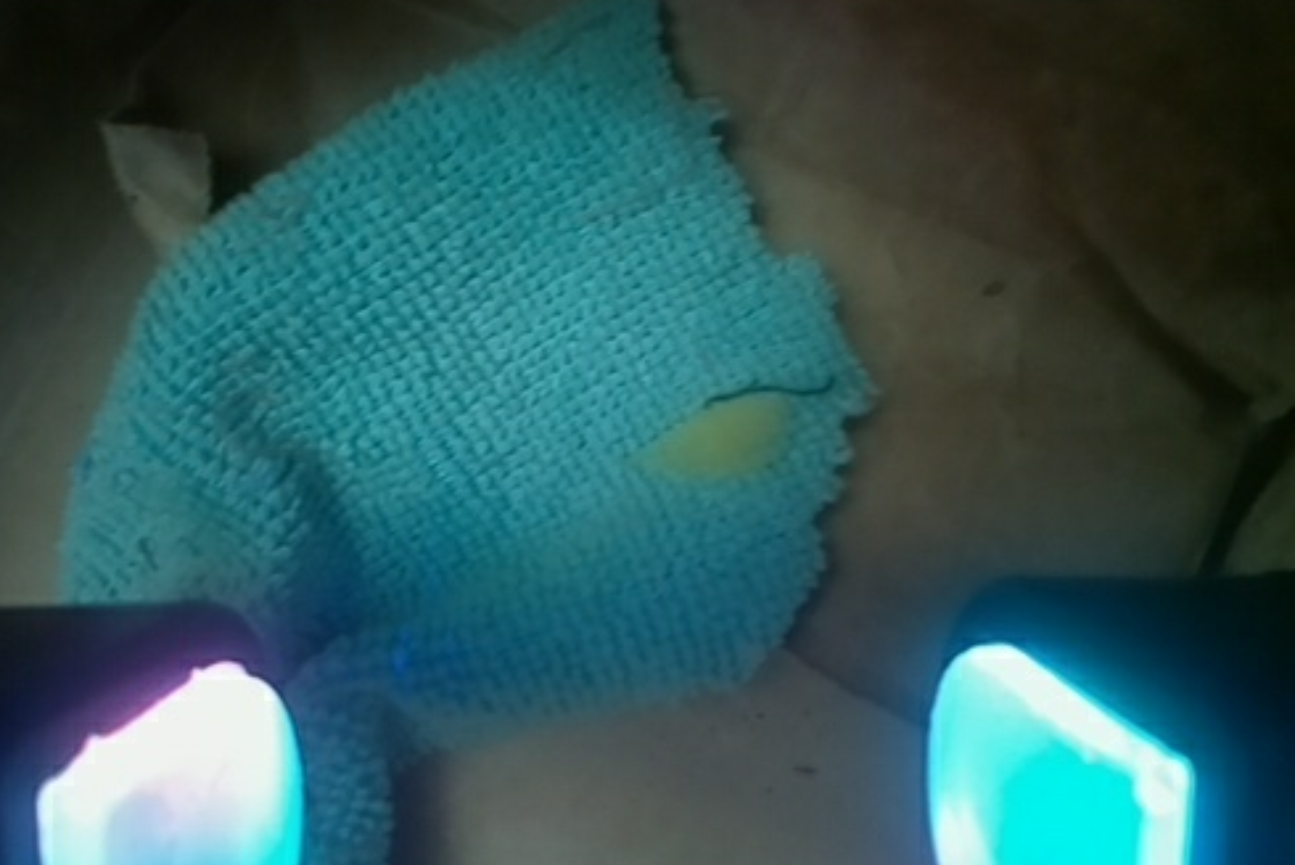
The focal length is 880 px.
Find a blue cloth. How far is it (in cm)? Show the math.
Pixel: (403, 379)
Edges: (282, 170), (607, 706)
Span in pixels = √((607 − 282)² + (706 − 170)²) = 627 px
Actual span ≈ 7.1 cm
Depth = focal length × actual span ÷ span in pixels = 880 × 7.1 ÷ 627 = 10.0 cm
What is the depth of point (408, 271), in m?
0.100
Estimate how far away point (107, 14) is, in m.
0.119
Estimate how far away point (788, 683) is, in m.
0.112
